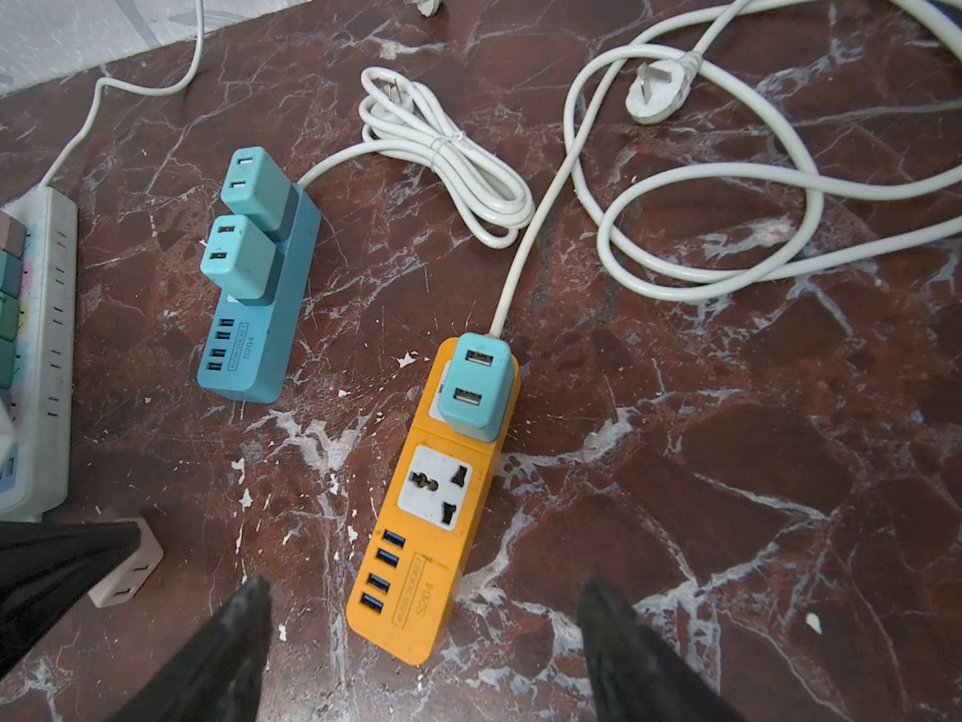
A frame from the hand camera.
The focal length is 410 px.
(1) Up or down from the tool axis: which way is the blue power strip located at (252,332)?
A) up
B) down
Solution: B
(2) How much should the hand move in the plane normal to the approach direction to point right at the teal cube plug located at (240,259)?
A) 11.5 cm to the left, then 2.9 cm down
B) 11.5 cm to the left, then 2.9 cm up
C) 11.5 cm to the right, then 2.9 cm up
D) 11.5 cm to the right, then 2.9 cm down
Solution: B
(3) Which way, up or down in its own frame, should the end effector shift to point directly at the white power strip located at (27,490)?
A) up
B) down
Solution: B
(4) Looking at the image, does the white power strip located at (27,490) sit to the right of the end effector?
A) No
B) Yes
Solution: A
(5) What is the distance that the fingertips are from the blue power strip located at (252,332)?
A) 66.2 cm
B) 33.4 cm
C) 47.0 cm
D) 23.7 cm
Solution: D
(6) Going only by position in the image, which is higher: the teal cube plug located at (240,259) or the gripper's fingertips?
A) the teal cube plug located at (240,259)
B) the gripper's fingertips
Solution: A
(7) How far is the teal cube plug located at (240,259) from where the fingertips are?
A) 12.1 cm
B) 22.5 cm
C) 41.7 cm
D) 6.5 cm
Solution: B
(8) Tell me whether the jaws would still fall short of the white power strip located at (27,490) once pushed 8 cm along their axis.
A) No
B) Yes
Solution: B
